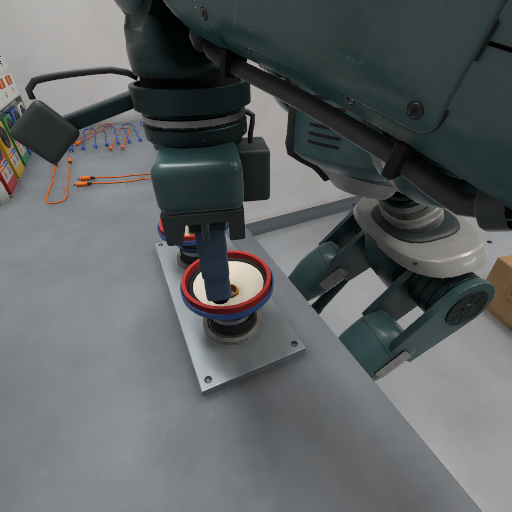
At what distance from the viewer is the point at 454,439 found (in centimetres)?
99.6

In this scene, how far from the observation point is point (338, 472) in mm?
257

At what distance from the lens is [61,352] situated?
365 mm

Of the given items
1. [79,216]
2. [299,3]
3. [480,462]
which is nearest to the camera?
[299,3]

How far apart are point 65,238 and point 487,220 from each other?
65.2 centimetres

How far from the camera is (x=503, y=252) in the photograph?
5.865 feet

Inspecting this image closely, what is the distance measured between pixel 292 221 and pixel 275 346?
1.795 metres

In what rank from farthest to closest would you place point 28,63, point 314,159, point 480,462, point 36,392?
point 28,63, point 480,462, point 314,159, point 36,392

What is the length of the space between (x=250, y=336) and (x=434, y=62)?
32.7cm

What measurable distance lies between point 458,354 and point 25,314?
146.2cm

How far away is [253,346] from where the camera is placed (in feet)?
1.148

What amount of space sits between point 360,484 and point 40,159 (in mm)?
1157

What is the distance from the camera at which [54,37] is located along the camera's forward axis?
3.722 feet

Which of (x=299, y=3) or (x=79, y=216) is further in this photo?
(x=79, y=216)

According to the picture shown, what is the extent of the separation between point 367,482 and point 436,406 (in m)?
1.062

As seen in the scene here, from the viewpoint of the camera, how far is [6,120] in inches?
33.19

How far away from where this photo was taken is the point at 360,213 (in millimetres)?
683

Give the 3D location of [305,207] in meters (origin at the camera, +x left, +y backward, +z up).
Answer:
(-0.342, -2.092, 0.336)

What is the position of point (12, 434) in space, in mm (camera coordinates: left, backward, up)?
(234, -291, -172)

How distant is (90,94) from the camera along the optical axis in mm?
1270

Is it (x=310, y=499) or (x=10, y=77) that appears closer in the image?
(x=310, y=499)

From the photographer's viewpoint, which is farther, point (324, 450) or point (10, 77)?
point (10, 77)

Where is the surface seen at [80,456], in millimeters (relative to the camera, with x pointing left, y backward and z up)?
(159, -273, -181)
